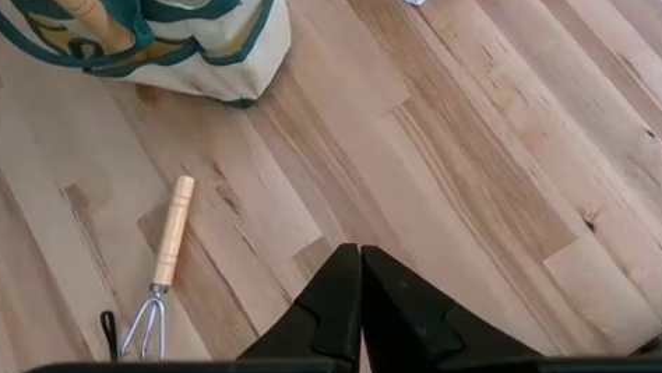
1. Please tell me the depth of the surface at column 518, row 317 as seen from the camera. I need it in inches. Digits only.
13.9
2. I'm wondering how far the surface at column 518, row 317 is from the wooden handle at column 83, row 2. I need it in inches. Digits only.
14.3
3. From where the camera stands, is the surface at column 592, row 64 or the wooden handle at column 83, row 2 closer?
wooden handle at column 83, row 2
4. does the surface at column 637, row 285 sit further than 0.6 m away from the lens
no
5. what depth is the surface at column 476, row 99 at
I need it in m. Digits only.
0.383
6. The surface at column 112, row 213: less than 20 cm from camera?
no
